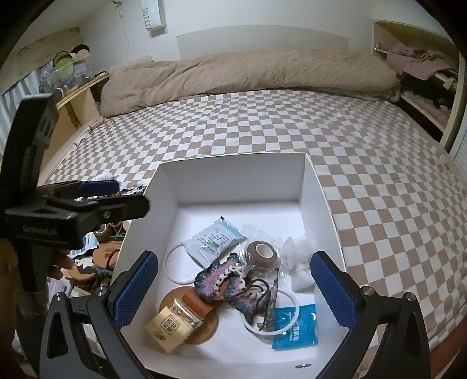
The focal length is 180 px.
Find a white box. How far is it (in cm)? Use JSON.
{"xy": [273, 192], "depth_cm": 34.2}
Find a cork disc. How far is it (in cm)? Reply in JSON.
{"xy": [205, 332], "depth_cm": 20.6}
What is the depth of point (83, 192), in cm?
14.9
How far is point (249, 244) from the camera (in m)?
0.272
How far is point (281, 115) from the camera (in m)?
0.607
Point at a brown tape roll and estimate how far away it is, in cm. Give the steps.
Pixel: (261, 254)
Opposite edges: (247, 255), (277, 255)
Apparent size = 277 - 247 = 30 px
Actual size ≈ 4.5 cm
Depth = focal length · actual size / apparent size = 180 · 4.5 / 30 = 27.0 cm
